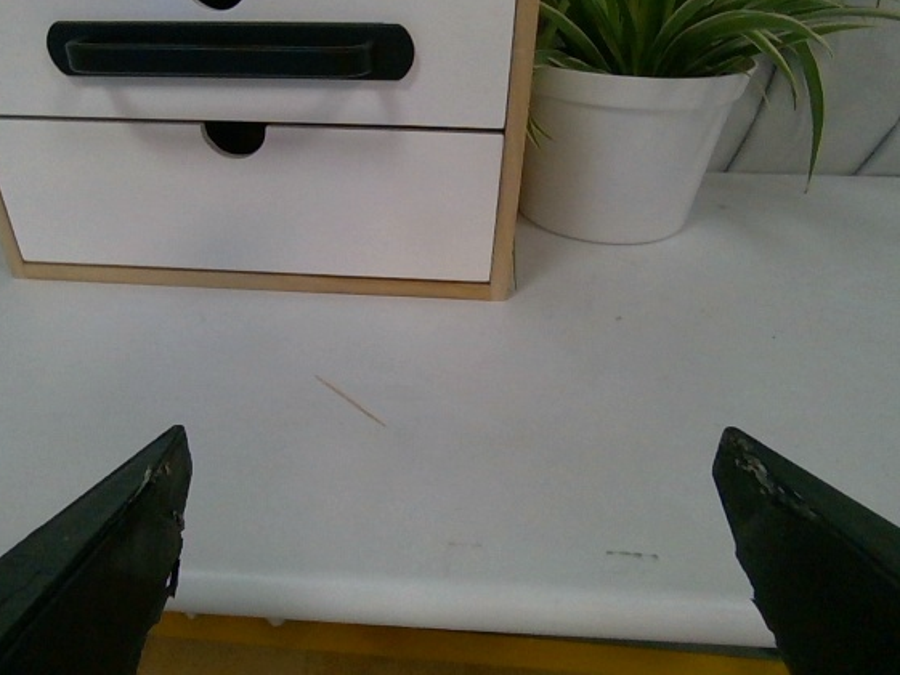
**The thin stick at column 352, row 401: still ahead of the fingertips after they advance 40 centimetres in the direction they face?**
No.

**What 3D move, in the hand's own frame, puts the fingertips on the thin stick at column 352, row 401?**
Left: 2.7 centimetres, down: 15.0 centimetres, forward: 19.3 centimetres.

